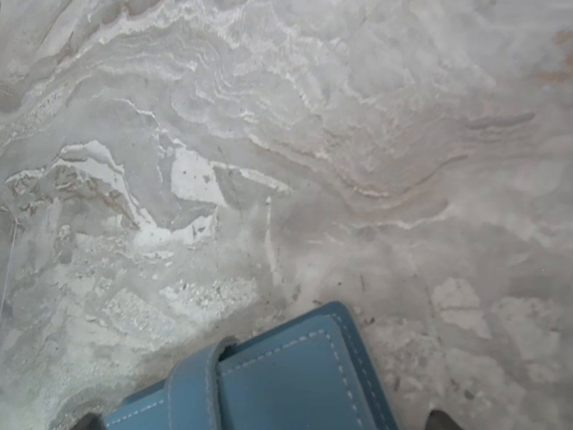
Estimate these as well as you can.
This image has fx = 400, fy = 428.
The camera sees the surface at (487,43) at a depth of 12.4 cm.
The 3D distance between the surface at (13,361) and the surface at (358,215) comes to 19.8 cm.
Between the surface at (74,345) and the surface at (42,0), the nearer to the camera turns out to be the surface at (74,345).
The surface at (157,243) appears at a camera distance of 17.1 cm.
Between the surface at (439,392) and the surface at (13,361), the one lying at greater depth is the surface at (13,361).
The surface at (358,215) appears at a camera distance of 13.3 cm.
